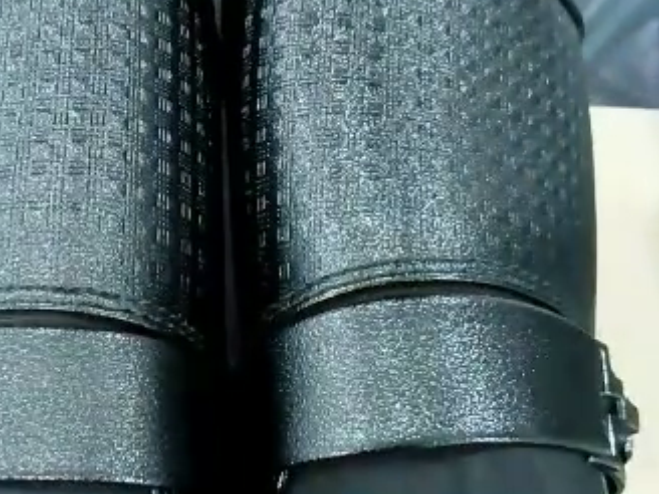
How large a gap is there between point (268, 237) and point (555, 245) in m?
0.048

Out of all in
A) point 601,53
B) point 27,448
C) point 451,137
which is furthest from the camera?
point 601,53

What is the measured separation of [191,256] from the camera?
115 millimetres

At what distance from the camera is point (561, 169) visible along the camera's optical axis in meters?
0.124

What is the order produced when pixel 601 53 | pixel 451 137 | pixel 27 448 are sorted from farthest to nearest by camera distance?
pixel 601 53 → pixel 451 137 → pixel 27 448

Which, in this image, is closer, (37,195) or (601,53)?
(37,195)

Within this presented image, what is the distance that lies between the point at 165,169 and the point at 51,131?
0.76 inches

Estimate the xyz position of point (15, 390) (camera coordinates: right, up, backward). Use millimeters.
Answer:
(-44, -20, -94)

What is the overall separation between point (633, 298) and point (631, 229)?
34 millimetres

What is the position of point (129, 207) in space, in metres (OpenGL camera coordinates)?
(-0.031, 0.006, -0.109)

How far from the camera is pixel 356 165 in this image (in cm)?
11.4

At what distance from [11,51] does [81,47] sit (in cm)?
1.2

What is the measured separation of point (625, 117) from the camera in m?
0.360

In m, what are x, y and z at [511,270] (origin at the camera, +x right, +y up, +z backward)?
(0.029, -0.003, -0.113)

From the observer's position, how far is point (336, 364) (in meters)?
0.106

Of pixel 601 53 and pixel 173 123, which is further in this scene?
pixel 601 53

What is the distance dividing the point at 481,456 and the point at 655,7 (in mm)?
1163

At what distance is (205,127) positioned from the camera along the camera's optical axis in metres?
0.124

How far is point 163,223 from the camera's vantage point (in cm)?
11.2

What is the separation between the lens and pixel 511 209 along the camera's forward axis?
116mm

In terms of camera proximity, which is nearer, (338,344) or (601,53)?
(338,344)

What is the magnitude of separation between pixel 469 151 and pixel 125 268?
57mm

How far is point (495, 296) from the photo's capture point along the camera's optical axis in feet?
0.360
